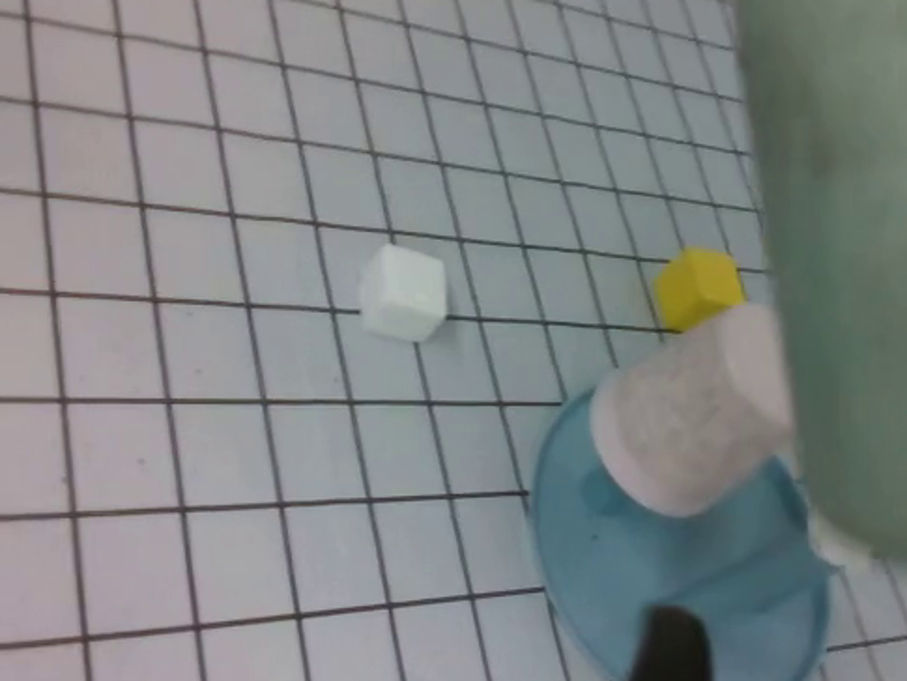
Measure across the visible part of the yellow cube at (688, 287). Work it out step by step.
Actual span ≈ 4.9 cm
Opposite edges: (657, 304), (733, 264)
Span in the image = sqrt((733 - 657)^2 + (304 - 264)^2) = 86 px
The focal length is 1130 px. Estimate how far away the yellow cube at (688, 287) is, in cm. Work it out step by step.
Distance from the camera = focal length * actual span / span in the image = 1130 * 4.9 / 86 = 64.4 cm
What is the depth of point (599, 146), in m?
0.686
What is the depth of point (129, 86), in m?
0.531
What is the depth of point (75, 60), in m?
0.522
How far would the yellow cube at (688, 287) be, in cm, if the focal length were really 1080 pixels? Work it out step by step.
Distance from the camera = focal length * actual span / span in the image = 1080 * 4.9 / 86 = 61.5 cm
